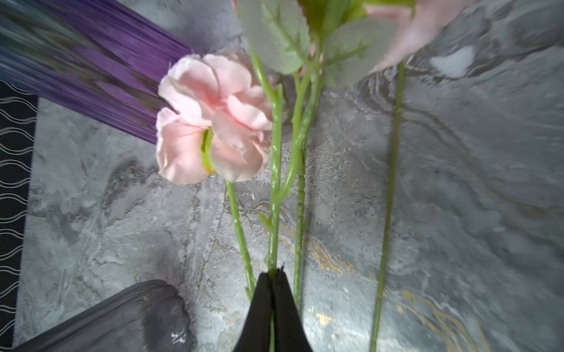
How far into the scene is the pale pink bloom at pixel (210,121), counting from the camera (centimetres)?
Its depth is about 9.9 centimetres.
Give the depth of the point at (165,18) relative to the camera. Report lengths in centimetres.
Approximately 29.5 centimetres.
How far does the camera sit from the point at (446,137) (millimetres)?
About 126 millimetres from the camera.
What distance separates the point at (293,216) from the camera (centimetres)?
16.8 centimetres from the camera.
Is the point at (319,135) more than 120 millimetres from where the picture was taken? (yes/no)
yes
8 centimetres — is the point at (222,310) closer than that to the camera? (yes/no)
no
